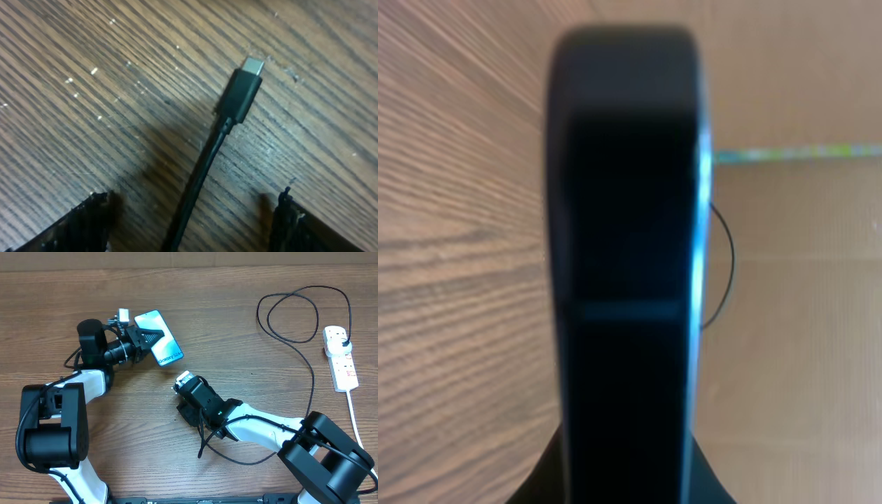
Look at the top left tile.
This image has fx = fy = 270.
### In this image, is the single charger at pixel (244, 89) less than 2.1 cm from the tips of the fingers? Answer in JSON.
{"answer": false}

